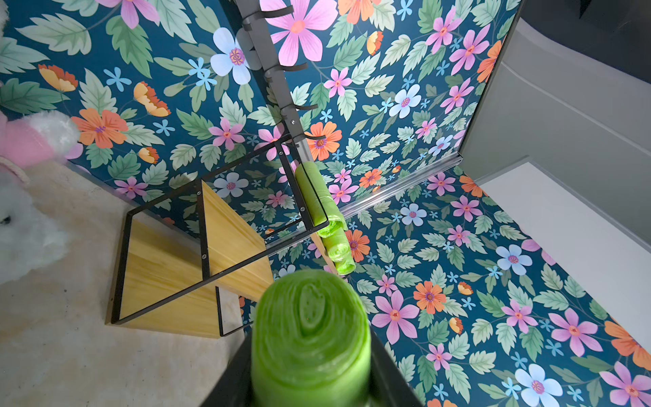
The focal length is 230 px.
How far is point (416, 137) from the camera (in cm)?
71.8
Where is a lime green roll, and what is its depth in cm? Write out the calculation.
Location: (310, 346)
Endpoints: (252, 338), (370, 338)
Size in pixels = 370 - 252 = 118 px
True size: about 3.7 cm
Depth = focal length * true size / size in pixels = 230 * 3.7 / 118 = 7.2 cm
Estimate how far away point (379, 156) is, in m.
0.730
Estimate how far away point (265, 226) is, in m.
0.804
